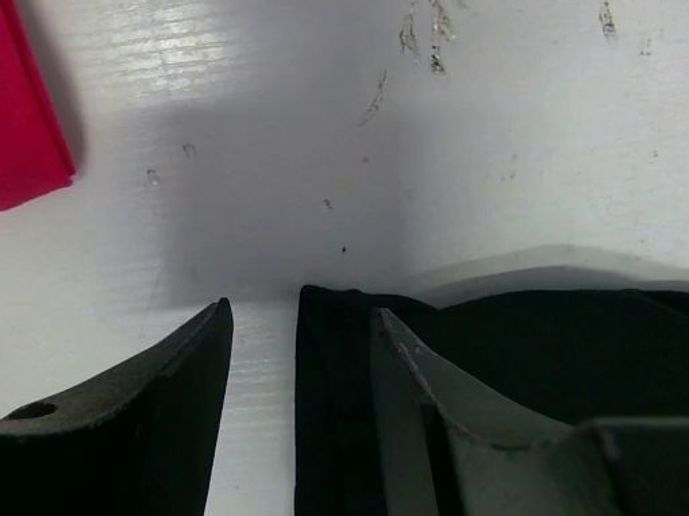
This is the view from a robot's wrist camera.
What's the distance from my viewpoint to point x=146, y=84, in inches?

5.3 in

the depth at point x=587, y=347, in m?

0.180 m

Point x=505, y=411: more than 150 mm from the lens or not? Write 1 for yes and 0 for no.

0

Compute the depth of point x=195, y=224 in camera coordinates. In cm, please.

15.1 cm

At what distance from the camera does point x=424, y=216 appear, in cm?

16.0 cm

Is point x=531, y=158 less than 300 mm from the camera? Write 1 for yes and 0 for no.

1

